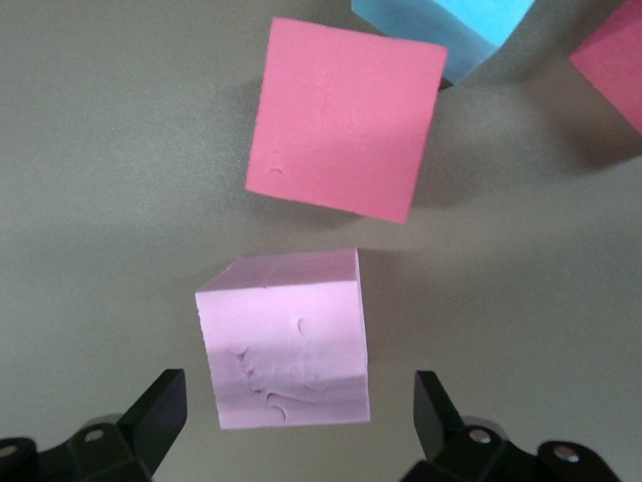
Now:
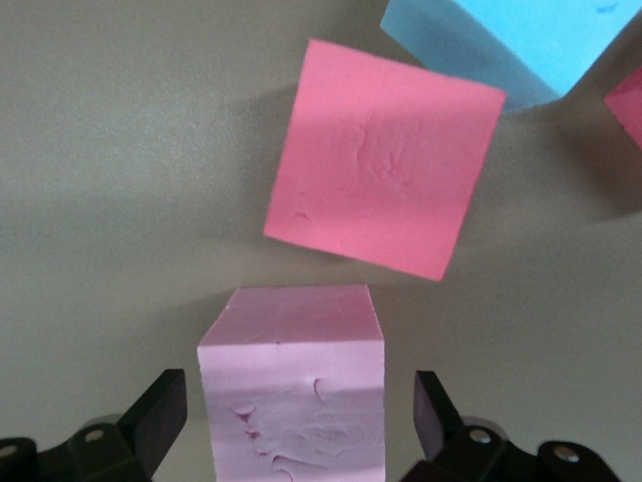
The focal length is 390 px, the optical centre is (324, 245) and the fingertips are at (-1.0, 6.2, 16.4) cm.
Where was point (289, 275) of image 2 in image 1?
[285, 242]
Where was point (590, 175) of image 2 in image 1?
[563, 132]
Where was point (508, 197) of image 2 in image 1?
[484, 158]
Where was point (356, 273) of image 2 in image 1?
[347, 239]
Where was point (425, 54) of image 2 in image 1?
[392, 29]
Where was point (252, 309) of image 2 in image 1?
[248, 269]
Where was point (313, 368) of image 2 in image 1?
[296, 309]
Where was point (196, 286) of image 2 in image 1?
[203, 257]
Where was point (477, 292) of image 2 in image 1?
[462, 251]
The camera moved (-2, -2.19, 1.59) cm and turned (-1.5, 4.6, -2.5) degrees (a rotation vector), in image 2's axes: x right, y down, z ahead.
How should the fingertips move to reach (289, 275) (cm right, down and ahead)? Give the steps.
Same point in image 1: (285, 242)
Lens distortion: small
Corrected for the turn = (285, 242) rotated by (1.5, -4.6, 2.5) degrees = (253, 229)
Shift in y = 229 − 275 = -46 px
Pixels from centre = 229 − 245 = -16 px
Depth = (focal length × move down − pixels from centre × move ahead) / shift = (390 × (-2.19) − (-16) × 1.59) / (-46) = (-854.1 − (-25.44)) / (-46) = -828.66 / (-46) = 18.0 cm
Right of the camera = (x − centre x) × depth / focal length = (289 − 324) × 18.0 / 390 = -1.6 cm
Down from the camera = (y − centre y) × depth / focal length = (275 − 245) × 18.0 / 390 = 1.4 cm
From the fingertips = (right, down, depth) − fingertips = (-1.6, 1.4, 18.0) − (-1.0, 6.2, 16.4) = (-0.6, -4.8, 1.6) cm
Would the fingertips close on that exact spot? no
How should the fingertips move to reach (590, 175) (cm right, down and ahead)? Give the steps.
Same point in image 1: (563, 132)
Lens distortion: small
Corrected for the turn = (563, 132) rotated by (1.5, -4.6, 2.5) degrees = (528, 136)
Shift in x = 528 − 590 = -62 px
Pixels from centre = 528 − 324 = 204 px
Depth = (focal length × move right − pixels from centre × move ahead) / shift = (390 × (-2) − 204 × 1.59) / (-62) = (-780 − 324.36) / (-62) = -1104.36 / (-62) = 17.8 cm
Right of the camera = (x − centre x) × depth / focal length = (590 − 324) × 17.8 / 390 = 12.1 cm
Down from the camera = (y − centre y) × depth / focal length = (175 − 245) × 17.8 / 390 = -3.2 cm
From the fingertips = (right, down, depth) − fingertips = (12.1, -3.2, 17.8) − (-1.0, 6.2, 16.4) = (13.1, -9.4, 1.4) cm
Would the fingertips close on that exact spot? no
